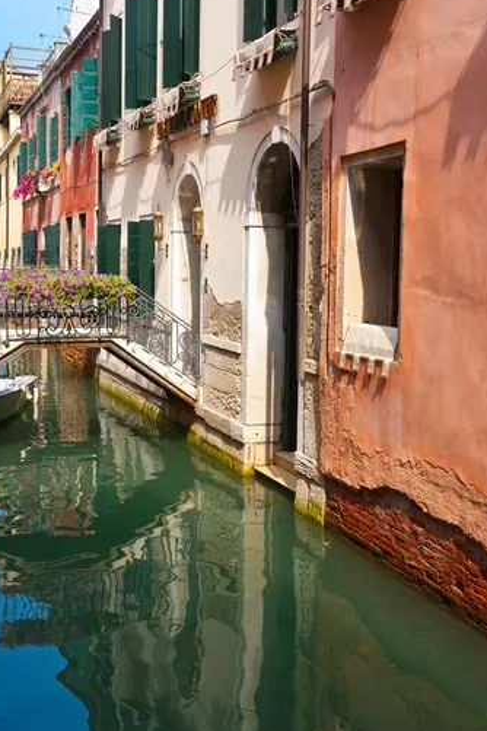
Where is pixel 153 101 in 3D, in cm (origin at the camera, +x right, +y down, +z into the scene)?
(-121, -356, 1233)

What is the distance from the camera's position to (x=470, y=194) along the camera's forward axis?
209 inches

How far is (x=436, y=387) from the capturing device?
572cm

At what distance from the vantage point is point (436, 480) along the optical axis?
5.74 metres

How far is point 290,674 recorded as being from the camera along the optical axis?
16.2 ft

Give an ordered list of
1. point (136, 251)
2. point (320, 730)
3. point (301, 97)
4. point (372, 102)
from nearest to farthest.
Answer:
point (320, 730), point (372, 102), point (301, 97), point (136, 251)

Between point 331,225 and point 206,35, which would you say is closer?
point 331,225

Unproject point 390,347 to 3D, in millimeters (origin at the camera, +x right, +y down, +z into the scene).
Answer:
(1022, -122, 6396)

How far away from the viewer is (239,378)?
9.62 m

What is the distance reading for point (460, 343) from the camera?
544 centimetres

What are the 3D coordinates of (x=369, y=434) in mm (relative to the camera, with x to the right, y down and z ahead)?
(913, 495, 6652)

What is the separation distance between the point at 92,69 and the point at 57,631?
1262 cm

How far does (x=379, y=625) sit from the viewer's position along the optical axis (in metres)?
5.53

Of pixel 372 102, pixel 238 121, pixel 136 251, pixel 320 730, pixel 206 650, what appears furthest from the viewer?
pixel 136 251

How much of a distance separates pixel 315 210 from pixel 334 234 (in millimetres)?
551

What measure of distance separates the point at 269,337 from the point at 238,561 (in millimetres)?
3138

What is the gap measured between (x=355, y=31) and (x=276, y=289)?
321 centimetres

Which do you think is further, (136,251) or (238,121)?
(136,251)

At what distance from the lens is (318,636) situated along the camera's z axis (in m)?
5.41

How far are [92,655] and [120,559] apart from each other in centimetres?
171

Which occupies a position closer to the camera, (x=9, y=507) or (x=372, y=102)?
(x=372, y=102)

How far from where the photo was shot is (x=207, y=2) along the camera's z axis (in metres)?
10.3

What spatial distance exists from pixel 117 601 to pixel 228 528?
1782 millimetres
